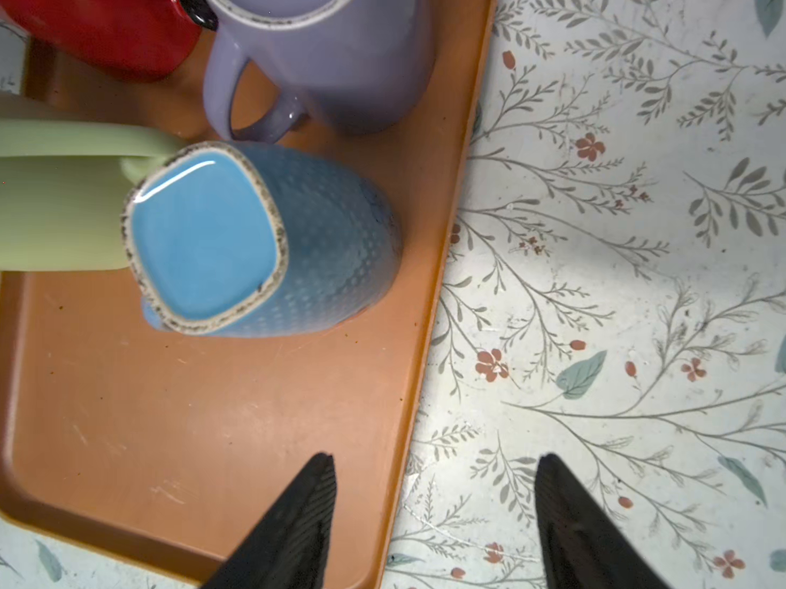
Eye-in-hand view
Query: Where, left or right, would the pale green mug at 12,194 be in a left-right mirrored copy of the picture?
Result: Right.
Query: To slide the purple mug at 329,21 away from the red mug at 100,7, which way do I push it, left or right, from the camera's view?
Result: Right.
Query: Someone sees this photo directly on a screen. Which half, right or left, should they look at to find the pale green mug at 12,194?
Result: Left.
Query: A person facing toward the camera: which side of the red mug at 100,7 is the purple mug at 329,21 on for them, left or right?
Result: Left.
